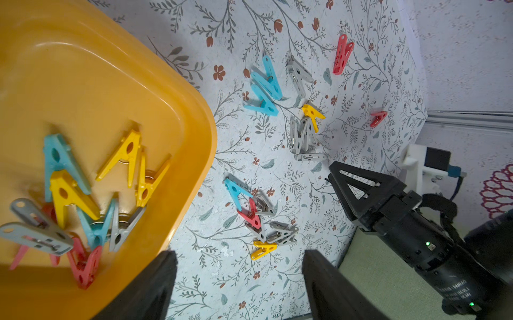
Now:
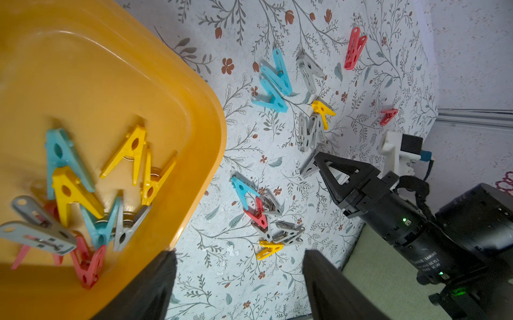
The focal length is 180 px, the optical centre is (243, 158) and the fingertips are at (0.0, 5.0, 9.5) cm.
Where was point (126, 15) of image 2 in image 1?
[119, 28]
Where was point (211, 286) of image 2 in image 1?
[206, 286]
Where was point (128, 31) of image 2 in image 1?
[122, 43]
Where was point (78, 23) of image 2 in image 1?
[75, 35]
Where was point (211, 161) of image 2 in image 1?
[202, 164]
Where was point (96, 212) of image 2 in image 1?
[92, 213]
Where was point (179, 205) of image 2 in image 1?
[173, 207]
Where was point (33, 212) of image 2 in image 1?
[31, 214]
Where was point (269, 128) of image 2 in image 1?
[261, 131]
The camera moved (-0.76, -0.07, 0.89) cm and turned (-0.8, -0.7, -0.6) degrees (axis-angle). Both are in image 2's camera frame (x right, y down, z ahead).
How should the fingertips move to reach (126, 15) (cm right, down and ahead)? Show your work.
Match in image 1: (119, 28)
Lens distortion: small
Corrected for the turn = (119, 28) rotated by (0.8, 0.7, 0.6) degrees = (122, 24)
Disparity in y = 24 − 15 = 9 px, too small to triangulate
Depth ≈ 10.4 cm
Right of the camera ≈ -6.8 cm
Down from the camera ≈ -7.8 cm
From the fingertips = (right, down, depth) − fingertips = (-6.8, -7.8, 10.4) − (0.0, 5.0, 9.5) = (-6.8, -12.8, 0.9) cm
Between the fingers? no
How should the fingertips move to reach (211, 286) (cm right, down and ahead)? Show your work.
Match in image 1: (206, 286)
Lens distortion: small
Corrected for the turn = (206, 286) rotated by (0.8, 0.7, 0.6) degrees = (207, 282)
Disparity in x = 207 − 211 = -4 px, too small to triangulate
Depth ≈ 28.8 cm
Right of the camera ≈ -5.2 cm
Down from the camera ≈ 19.3 cm
From the fingertips = (right, down, depth) − fingertips = (-5.2, 19.3, 28.8) − (0.0, 5.0, 9.5) = (-5.2, 14.3, 19.3) cm
Between the fingers? no
